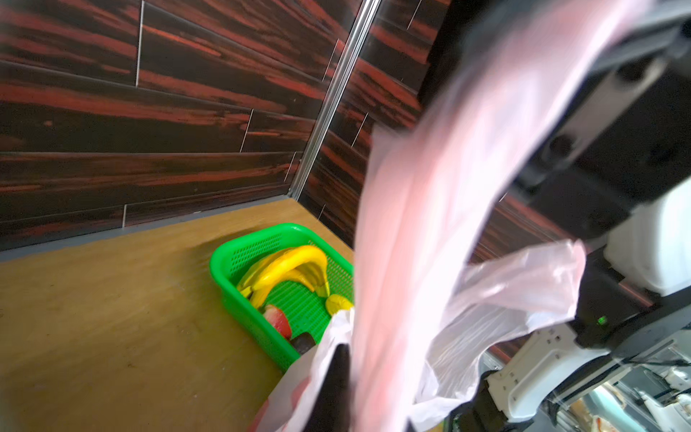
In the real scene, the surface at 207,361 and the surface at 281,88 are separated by 22 in, point to point.
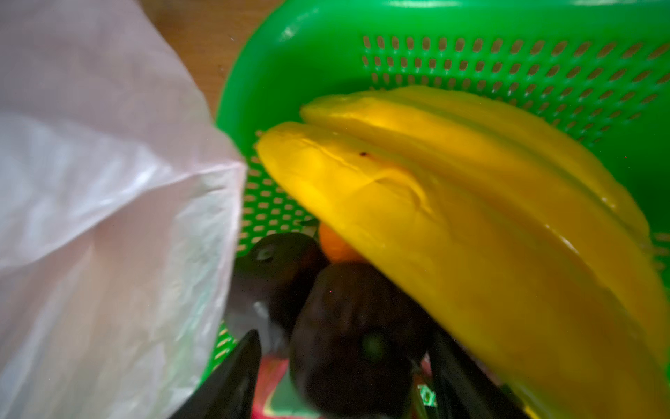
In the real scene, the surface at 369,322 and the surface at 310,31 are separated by 5 in, point to point.
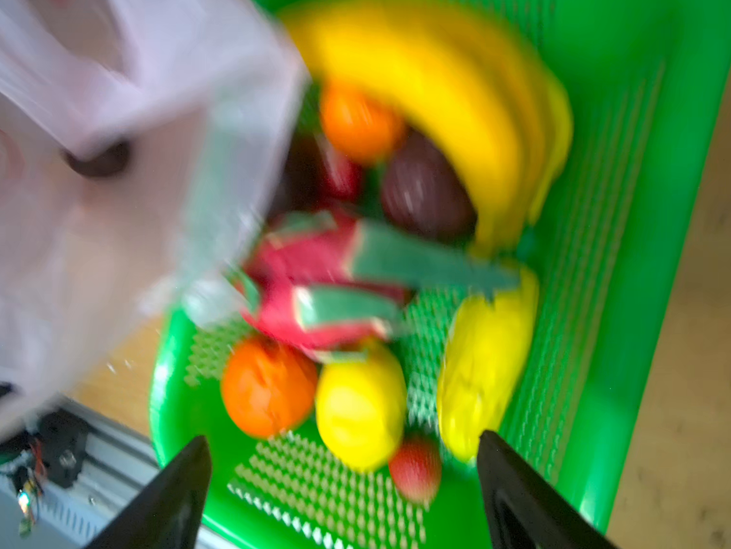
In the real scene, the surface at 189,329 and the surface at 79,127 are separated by 5 in, point to point.
